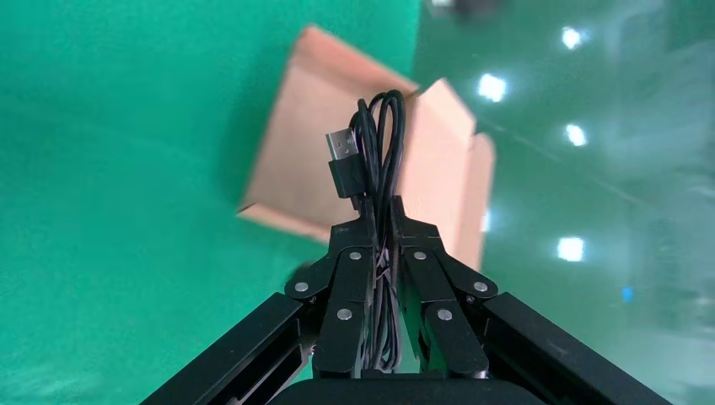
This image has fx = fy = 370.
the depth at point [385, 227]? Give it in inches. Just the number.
5.9
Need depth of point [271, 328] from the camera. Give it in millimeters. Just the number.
87
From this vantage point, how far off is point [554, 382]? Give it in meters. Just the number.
0.079
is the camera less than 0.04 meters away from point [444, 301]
No
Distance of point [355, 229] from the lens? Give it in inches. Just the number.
5.3
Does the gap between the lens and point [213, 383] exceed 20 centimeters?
No
